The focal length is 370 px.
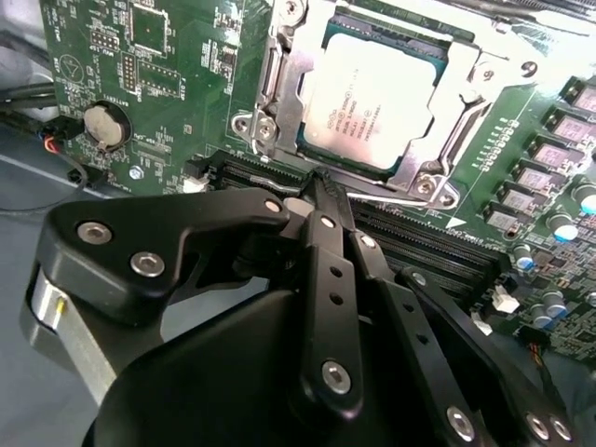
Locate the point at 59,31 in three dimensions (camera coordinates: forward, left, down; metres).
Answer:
(0.162, 0.105, -0.084)

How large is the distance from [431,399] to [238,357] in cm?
3.7

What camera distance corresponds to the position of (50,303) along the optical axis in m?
0.07

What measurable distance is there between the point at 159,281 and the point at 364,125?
3.93 inches

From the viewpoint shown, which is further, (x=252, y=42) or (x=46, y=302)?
(x=252, y=42)

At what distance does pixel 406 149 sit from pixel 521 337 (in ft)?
0.42

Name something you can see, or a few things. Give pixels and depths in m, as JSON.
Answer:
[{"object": "cpu", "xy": [372, 98], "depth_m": 0.135}, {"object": "coin battery", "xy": [103, 126], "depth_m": 0.177}, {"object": "green motherboard", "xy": [178, 56], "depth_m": 0.154}]

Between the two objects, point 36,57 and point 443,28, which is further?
point 36,57

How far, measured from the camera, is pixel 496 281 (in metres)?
0.16

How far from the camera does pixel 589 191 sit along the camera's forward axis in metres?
0.14

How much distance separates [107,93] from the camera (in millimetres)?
173

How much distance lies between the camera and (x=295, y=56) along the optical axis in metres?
0.14

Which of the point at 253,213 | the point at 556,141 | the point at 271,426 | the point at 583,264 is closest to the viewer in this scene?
the point at 271,426

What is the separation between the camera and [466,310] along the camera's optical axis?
0.585 feet

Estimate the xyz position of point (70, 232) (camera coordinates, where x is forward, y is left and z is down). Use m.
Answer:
(0.072, 0.044, 0.002)

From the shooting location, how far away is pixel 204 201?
10.1cm

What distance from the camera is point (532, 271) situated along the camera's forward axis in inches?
6.62

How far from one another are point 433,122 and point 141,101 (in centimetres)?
13.0
